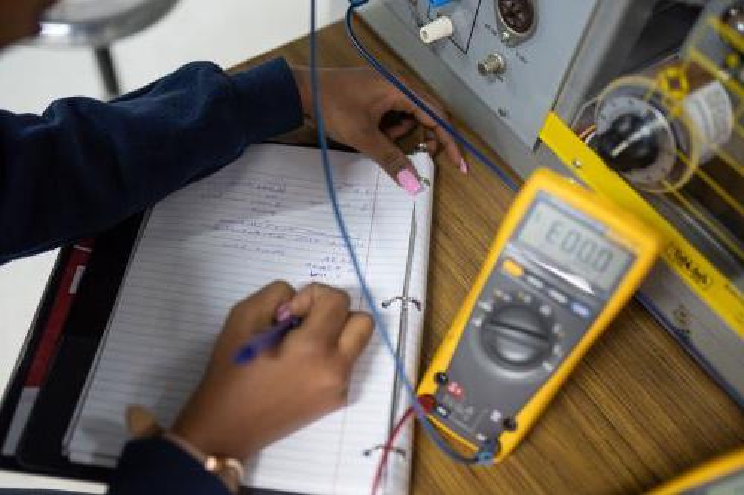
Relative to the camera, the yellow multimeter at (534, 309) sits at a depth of 59 centimeters.
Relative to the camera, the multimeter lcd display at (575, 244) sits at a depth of 56 centimeters.
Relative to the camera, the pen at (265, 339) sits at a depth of 61 centimeters.
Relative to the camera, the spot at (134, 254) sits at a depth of 70 centimeters.
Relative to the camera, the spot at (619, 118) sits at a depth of 61 centimeters.
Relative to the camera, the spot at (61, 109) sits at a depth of 68 centimeters.
